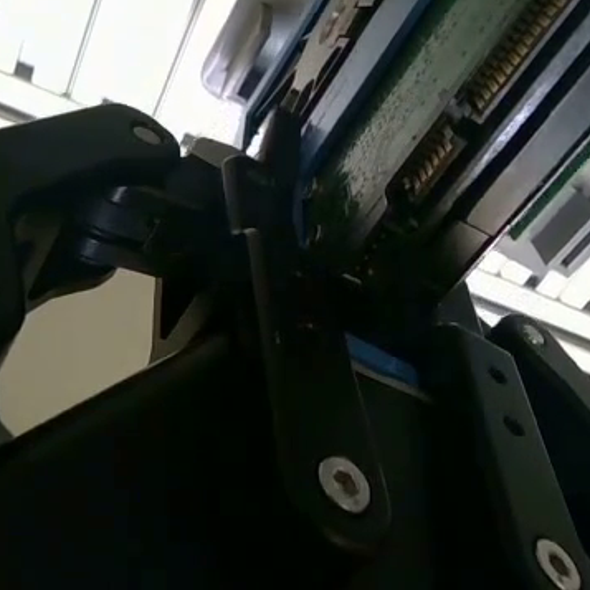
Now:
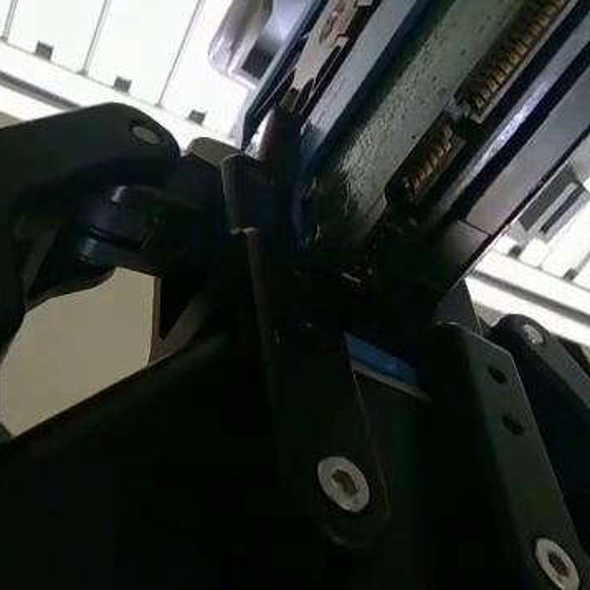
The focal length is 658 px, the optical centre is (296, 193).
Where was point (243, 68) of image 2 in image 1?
[239, 94]
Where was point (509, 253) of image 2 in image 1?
[526, 284]
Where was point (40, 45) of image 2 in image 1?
[19, 65]
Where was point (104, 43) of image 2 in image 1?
[89, 63]
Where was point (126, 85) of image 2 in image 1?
hidden
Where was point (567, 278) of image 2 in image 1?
[587, 310]
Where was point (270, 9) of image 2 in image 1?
[268, 30]
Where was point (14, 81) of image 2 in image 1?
out of view
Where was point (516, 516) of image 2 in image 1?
on the gripper
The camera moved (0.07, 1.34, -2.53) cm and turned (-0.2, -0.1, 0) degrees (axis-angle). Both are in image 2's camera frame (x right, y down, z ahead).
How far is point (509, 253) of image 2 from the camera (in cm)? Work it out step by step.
Same point in image 1: (526, 284)
Lens distortion: small
With the camera's turn undone = (526, 284) rotated by (0.2, 0.1, 0) degrees = (527, 282)
Parallax in y = 282 - 253 = 29 px
Pixels from centre = 282 - 193 = 89 px
Depth = (focal length * move down - pixels from centre * move ahead) / parallax = (658 * 1.34 - 89 * (-2.53)) / 29 = (881.72 - (-225.17)) / 29 = 1106.89 / 29 = 38.2 cm
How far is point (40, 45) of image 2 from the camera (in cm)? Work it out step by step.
Same point in image 1: (19, 65)
Lens distortion: small
With the camera's turn undone = (19, 65) rotated by (0.2, 0.1, 0) degrees = (20, 63)
Parallax in x = 20 - 40 = -20 px
Pixels from centre = 20 - 296 = -276 px
Depth = (focal length * move right - pixels from centre * move ahead) / parallax = (658 * 0.07 - (-276) * (-2.53)) / (-20) = (46.06 - 698.28) / (-20) = -652.22 / (-20) = 32.6 cm
